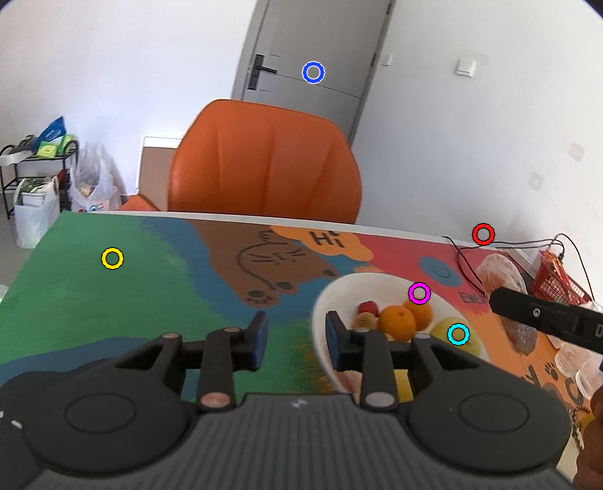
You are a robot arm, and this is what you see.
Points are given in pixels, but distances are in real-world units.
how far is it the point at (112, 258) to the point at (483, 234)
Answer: roughly 1116 millimeters
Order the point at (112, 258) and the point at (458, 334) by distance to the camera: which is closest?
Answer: the point at (458, 334)
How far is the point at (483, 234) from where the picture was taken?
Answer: roughly 896 millimeters
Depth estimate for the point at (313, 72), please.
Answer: roughly 1515 millimeters
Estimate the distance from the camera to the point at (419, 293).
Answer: roughly 315 millimeters
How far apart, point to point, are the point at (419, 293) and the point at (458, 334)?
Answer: roughly 96 millimeters
